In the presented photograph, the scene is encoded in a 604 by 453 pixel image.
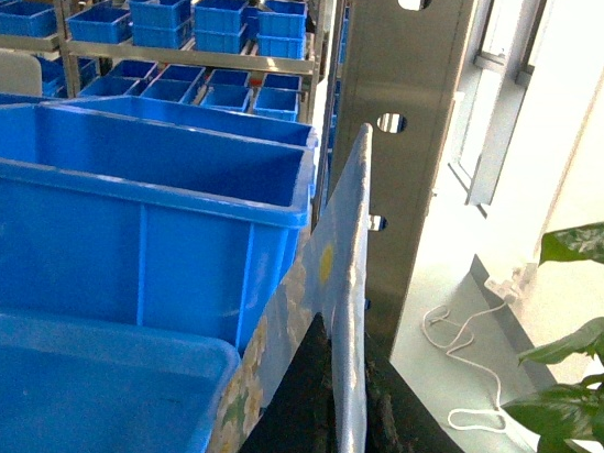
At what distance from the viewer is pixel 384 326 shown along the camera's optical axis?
252mm

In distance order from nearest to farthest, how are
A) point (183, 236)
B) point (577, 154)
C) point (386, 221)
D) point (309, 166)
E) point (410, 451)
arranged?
point (410, 451)
point (386, 221)
point (183, 236)
point (309, 166)
point (577, 154)

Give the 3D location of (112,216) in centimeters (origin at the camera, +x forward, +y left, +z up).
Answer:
(39.2, 16.9, 0.9)

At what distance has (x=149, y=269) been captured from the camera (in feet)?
1.348

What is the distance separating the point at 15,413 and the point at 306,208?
0.981 feet

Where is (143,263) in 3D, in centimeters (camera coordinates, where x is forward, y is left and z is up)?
(40.7, 14.7, -3.4)

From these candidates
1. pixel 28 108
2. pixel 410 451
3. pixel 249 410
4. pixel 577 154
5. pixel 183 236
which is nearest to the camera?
pixel 410 451

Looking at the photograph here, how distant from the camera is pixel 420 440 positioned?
64 millimetres

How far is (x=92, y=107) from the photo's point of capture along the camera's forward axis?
83.6cm

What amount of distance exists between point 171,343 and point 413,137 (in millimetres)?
322

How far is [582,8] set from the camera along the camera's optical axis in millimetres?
1381

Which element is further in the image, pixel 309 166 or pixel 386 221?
pixel 309 166

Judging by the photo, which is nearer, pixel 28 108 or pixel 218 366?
pixel 218 366

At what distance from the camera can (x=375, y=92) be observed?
187 mm

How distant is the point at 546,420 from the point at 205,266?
2.840ft

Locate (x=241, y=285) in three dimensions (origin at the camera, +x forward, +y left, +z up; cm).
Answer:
(41.0, 5.6, -5.5)

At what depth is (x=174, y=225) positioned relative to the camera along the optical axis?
393 mm

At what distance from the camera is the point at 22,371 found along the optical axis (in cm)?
40.3

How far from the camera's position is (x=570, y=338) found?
0.974 m

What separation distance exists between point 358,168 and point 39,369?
0.418 metres

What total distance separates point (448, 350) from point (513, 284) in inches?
13.79

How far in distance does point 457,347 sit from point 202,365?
1.459m

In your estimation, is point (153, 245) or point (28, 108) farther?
point (28, 108)
